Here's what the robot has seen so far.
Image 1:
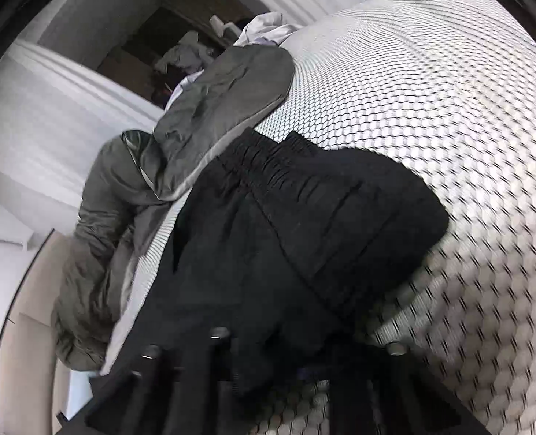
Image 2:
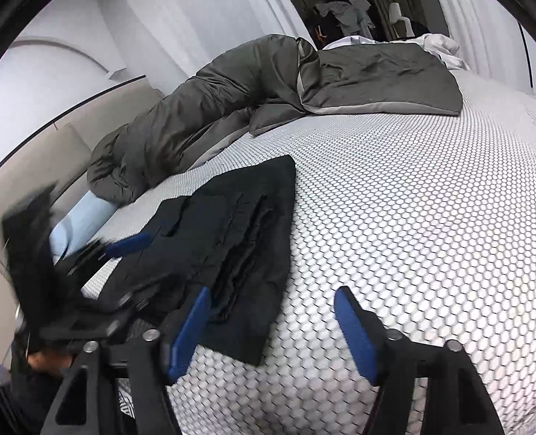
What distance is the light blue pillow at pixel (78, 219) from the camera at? 771 millimetres.
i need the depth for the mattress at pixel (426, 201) 227 millimetres.
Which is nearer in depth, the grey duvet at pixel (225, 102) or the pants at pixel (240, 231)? The pants.
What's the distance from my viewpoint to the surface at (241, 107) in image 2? 841 millimetres.
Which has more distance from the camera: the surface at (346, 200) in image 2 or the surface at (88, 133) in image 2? The surface at (88, 133) in image 2.
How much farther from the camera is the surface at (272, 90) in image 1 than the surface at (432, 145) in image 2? 135 millimetres.
